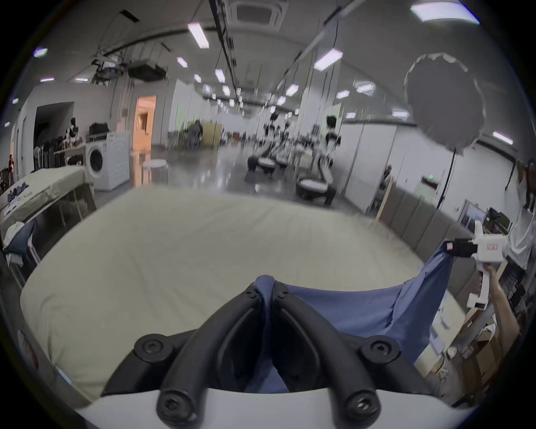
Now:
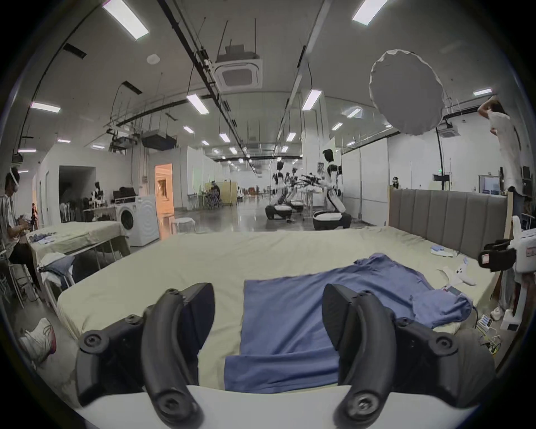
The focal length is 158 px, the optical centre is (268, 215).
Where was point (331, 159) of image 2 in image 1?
[332, 127]
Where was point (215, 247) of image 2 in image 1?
[185, 215]
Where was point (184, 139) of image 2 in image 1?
[175, 71]
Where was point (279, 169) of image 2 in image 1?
[271, 121]
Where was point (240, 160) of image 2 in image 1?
[231, 102]
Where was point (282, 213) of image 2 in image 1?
[265, 167]
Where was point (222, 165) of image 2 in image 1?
[210, 104]
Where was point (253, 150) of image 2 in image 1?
[248, 94]
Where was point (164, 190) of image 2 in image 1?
[144, 123]
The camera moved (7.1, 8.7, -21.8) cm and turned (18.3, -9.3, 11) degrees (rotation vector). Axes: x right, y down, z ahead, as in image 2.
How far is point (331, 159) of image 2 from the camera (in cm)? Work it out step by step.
In image 1: (332, 127)
Lens distortion: too large to triangulate
Depth by eye ≈ 273.9 cm
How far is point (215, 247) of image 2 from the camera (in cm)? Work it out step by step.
In image 1: (185, 215)
Lens distortion: too large to triangulate
Depth by eye ≈ 90.8 cm
